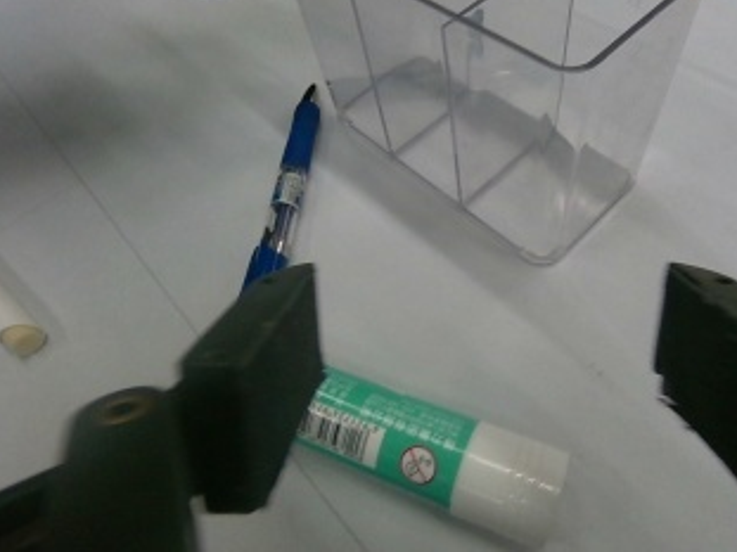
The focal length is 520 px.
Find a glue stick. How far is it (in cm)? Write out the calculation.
Pixel: (475, 467)
Edges: (418, 494), (452, 411)
Size in pixels = sqrt((452 - 418)**2 + (494 - 411)**2) = 90 px
Real size ~ 2.3 cm
Depth = focal length * real size / size in pixels = 520 * 2.3 / 90 = 13.3 cm
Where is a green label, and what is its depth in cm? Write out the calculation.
Pixel: (399, 437)
Edges: (373, 469), (399, 396)
Size in pixels = sqrt((399 - 373)**2 + (469 - 396)**2) = 77 px
Real size ~ 2.0 cm
Depth = focal length * real size / size in pixels = 520 * 2.0 / 77 = 13.5 cm
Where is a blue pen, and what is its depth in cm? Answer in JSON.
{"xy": [271, 257], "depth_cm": 19.0}
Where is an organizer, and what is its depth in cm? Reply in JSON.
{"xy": [501, 81], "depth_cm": 14.3}
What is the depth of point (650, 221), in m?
0.195
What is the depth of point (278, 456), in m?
0.077
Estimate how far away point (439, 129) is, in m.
0.178
